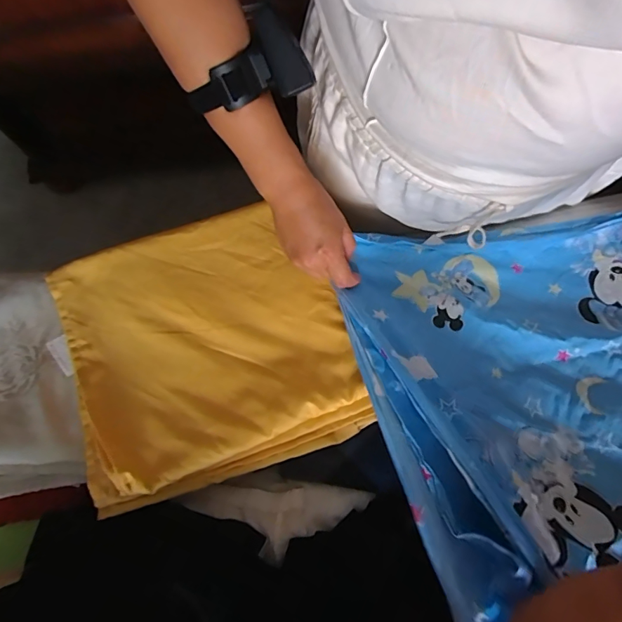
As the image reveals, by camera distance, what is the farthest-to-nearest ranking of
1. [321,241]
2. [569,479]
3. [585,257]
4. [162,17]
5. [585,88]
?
[585,257] → [569,479] → [321,241] → [162,17] → [585,88]

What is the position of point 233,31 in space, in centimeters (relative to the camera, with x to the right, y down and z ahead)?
(-6.7, -24.0, 35.7)

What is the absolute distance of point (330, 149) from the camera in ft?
1.61

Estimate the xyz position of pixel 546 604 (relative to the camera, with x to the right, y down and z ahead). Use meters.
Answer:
(0.172, 0.214, 0.303)

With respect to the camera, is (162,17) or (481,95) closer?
(481,95)

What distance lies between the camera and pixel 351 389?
1.502 feet

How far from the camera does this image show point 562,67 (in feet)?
0.77

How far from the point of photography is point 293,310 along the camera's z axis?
49.7 centimetres

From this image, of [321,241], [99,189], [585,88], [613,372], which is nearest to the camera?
[585,88]

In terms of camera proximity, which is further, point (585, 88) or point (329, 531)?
point (329, 531)

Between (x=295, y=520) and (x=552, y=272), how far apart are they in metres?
0.48

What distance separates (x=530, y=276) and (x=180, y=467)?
1.670 feet

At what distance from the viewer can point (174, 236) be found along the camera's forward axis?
1.696ft

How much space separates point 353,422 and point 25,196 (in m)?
1.37

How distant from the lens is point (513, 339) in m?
0.53

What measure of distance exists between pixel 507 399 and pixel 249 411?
0.30 m

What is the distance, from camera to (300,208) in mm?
421

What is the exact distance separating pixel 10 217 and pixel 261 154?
1282 millimetres

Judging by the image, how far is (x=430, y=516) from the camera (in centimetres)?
38.1

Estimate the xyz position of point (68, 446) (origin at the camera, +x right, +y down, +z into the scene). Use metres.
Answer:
(-0.275, 0.153, 0.472)

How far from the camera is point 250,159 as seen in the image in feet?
1.33

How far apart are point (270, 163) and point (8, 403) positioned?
1.351 ft

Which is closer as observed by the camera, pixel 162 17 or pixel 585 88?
pixel 585 88
